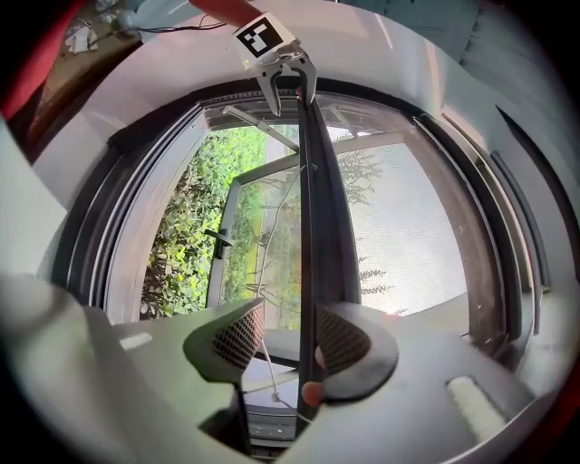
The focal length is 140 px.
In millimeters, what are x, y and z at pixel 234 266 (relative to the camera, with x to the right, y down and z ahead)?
(-199, 129, 484)

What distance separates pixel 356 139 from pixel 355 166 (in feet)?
0.362

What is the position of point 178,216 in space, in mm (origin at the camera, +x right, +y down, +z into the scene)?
(-395, -57, 419)

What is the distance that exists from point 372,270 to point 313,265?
0.251 m

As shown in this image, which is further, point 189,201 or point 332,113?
point 189,201

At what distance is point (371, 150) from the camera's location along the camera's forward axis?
0.428 metres

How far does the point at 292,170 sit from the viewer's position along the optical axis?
21.31 inches

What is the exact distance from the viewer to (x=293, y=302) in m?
0.357

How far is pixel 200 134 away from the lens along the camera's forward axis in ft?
1.252

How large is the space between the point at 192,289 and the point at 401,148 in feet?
3.188

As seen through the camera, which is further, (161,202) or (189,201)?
(189,201)

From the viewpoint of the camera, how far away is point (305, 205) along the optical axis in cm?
13.3

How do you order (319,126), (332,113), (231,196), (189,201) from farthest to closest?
(231,196), (189,201), (332,113), (319,126)

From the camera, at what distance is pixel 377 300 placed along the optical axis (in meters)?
0.263

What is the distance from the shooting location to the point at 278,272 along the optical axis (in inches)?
16.10

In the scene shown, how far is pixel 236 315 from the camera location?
77 millimetres

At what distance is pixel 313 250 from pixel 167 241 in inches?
19.83
